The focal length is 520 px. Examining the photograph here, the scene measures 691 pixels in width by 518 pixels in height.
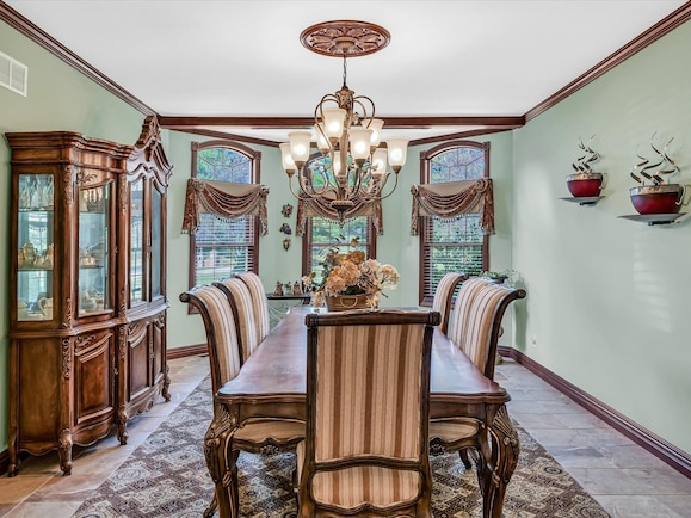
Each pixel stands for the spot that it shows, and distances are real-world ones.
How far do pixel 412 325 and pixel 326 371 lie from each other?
346 millimetres

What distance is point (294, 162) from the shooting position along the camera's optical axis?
364cm

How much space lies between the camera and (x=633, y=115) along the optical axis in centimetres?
374

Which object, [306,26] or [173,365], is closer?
[306,26]

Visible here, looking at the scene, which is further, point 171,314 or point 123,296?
point 171,314

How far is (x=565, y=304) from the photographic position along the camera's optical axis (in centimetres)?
484

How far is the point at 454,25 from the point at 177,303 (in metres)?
4.30

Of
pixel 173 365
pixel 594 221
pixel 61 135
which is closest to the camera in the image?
pixel 61 135

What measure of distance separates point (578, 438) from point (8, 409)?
12.3 feet

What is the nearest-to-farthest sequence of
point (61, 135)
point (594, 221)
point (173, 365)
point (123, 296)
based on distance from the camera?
point (61, 135) → point (123, 296) → point (594, 221) → point (173, 365)

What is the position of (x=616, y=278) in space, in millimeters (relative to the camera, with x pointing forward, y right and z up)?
(3965, 2060, -150)

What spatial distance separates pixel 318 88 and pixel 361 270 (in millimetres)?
2248

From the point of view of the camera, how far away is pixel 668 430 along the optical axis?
332cm

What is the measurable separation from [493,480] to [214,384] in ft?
4.54

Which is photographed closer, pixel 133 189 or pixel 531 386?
pixel 133 189

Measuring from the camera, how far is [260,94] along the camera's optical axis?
4811mm

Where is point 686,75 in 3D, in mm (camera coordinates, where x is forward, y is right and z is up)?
(3172, 2071, 1112)

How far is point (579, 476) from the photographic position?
3066 millimetres

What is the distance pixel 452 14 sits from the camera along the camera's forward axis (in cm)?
315

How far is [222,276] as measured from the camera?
21.4 ft

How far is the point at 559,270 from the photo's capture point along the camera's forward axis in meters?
4.96

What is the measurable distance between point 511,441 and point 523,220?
4.12 m

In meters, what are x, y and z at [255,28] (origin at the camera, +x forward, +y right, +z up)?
(3.35, -0.58, 1.50)
